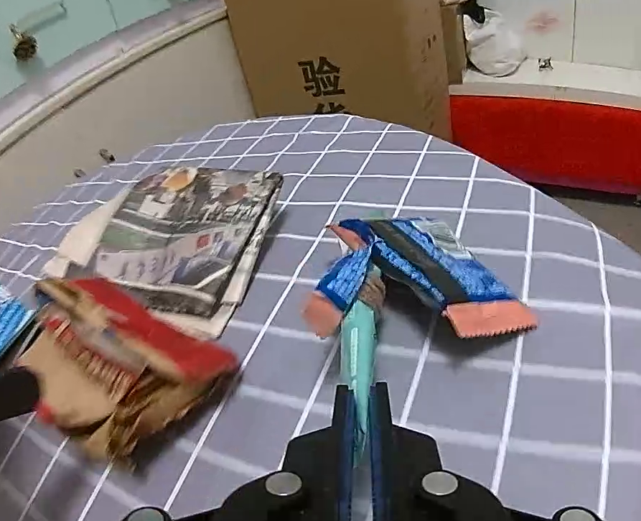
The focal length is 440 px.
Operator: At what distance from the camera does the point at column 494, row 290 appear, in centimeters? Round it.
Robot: 18cm.
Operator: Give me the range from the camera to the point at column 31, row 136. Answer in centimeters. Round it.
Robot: 62cm.
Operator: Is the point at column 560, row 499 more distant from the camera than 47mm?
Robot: Yep.
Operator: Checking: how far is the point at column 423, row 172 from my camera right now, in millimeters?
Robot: 277mm.
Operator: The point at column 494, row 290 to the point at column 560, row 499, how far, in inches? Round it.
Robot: 4in.
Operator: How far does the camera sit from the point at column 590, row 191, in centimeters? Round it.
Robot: 130cm.
